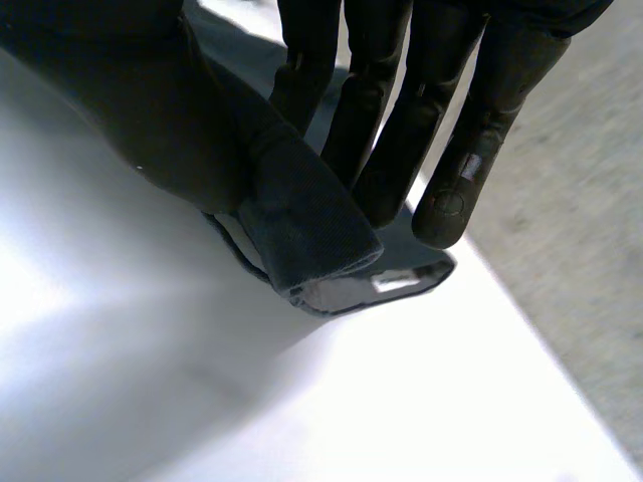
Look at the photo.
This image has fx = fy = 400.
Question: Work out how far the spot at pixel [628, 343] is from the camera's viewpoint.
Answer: I'd say 0.510 m.

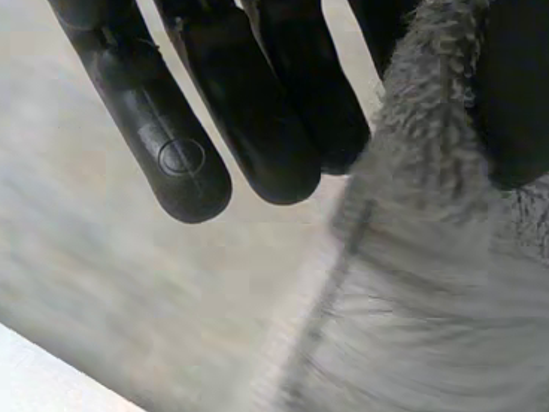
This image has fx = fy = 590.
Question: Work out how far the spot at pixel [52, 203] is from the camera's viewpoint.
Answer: I'd say 0.614 m.

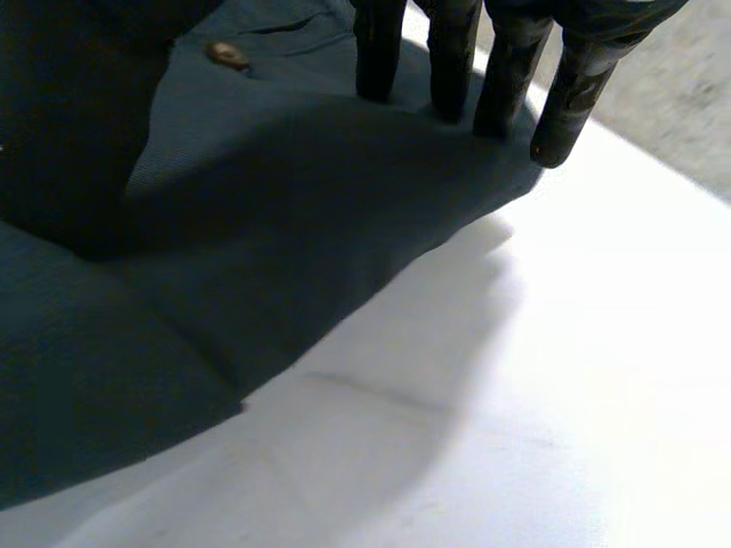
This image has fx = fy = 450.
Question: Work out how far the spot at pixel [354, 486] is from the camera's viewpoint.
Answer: I'd say 0.106 m.

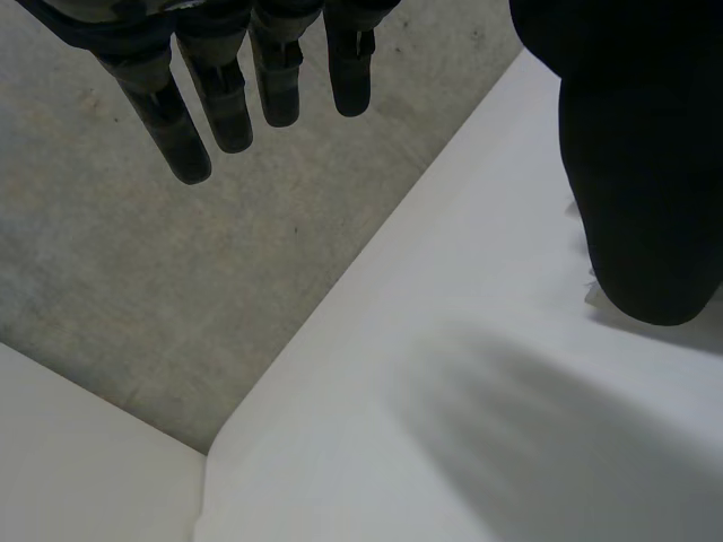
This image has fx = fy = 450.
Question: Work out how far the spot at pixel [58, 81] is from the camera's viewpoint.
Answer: I'd say 0.551 m.

